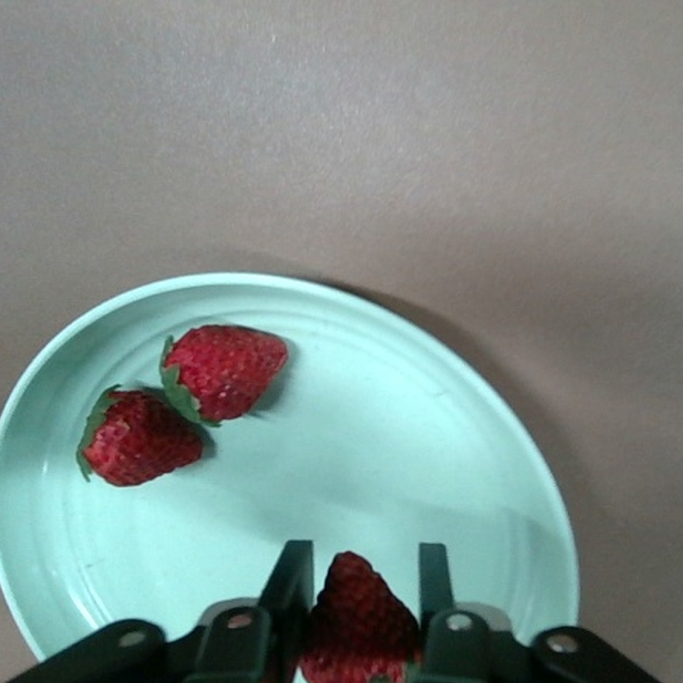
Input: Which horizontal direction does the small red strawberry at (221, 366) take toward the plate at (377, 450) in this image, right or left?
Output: right
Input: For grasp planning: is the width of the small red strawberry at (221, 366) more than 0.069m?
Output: no
